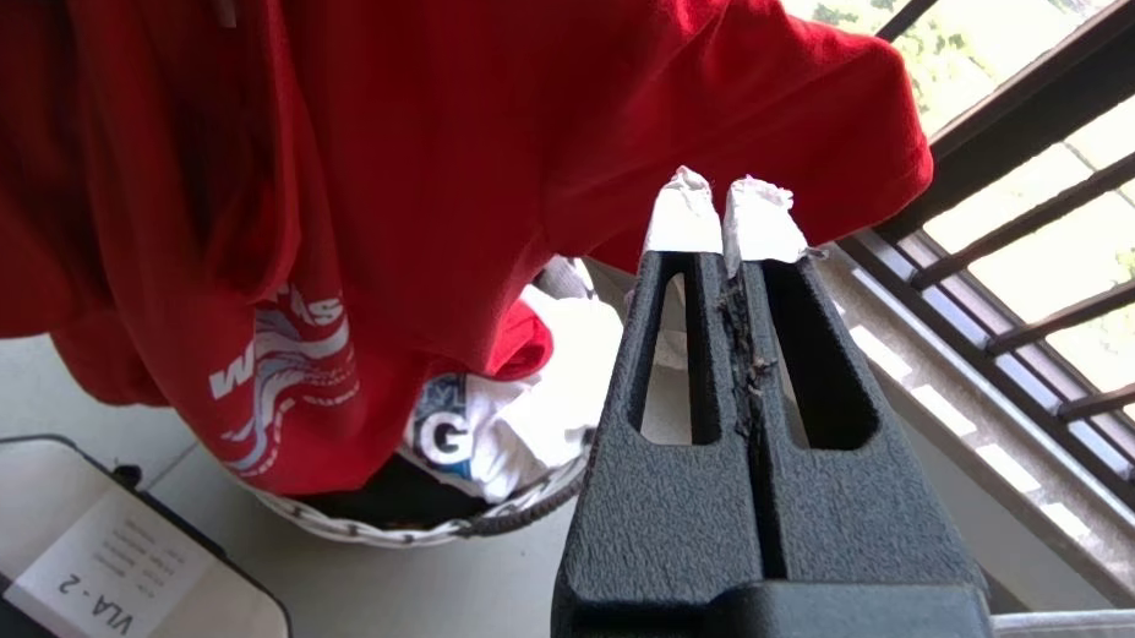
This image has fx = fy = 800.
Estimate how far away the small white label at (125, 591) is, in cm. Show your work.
Real span ≈ 10.2 cm
Opposite edges: (61, 536), (160, 622)
Span in the image = √((160 - 61)² + (622 - 536)²) = 131 px
Depth = focal length × real span / span in the image = 800 × 10.2 / 131 = 62.3 cm
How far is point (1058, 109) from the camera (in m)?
0.786
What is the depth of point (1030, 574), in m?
1.105
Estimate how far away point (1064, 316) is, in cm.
93.1
